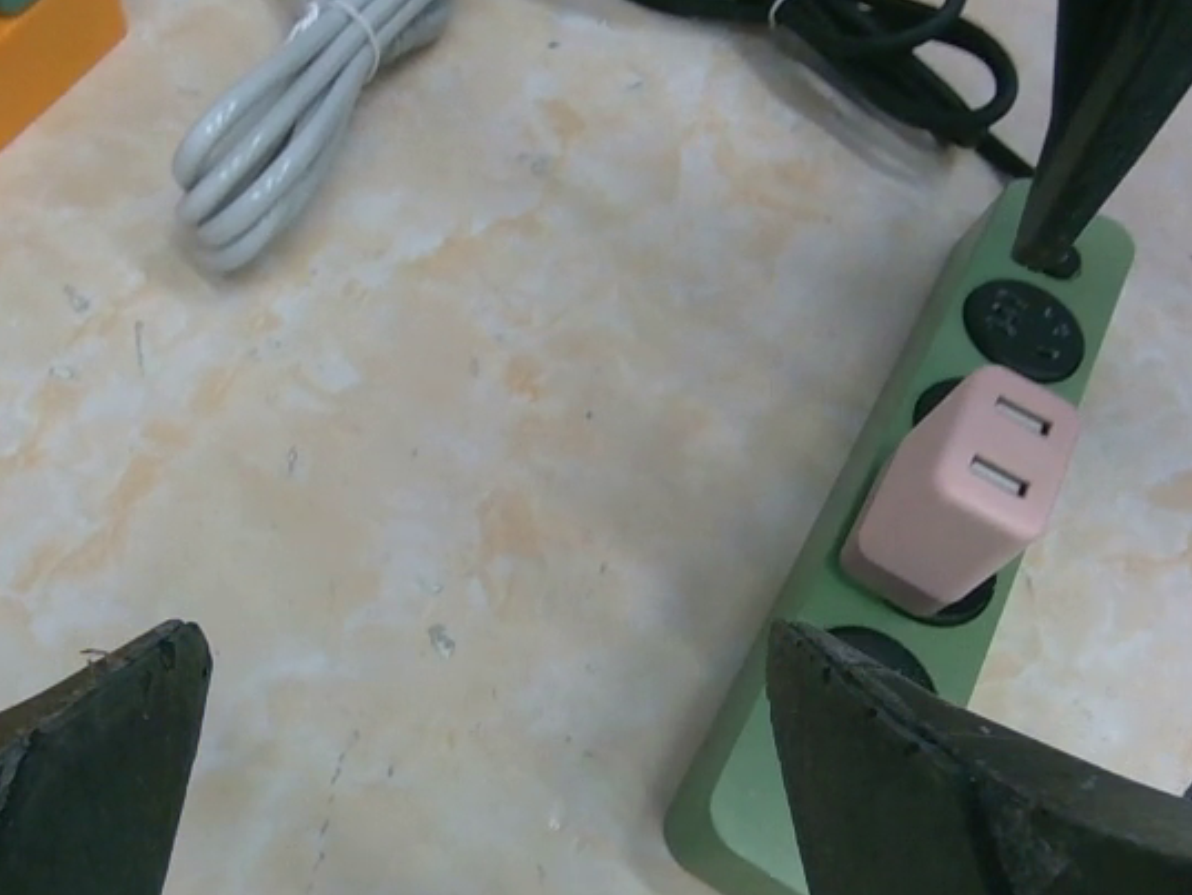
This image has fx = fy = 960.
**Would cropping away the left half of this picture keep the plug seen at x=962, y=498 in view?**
yes

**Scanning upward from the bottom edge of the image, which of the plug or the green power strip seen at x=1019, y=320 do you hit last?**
the green power strip

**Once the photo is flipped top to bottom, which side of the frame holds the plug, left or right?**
right

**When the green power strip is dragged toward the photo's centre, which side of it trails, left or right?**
right

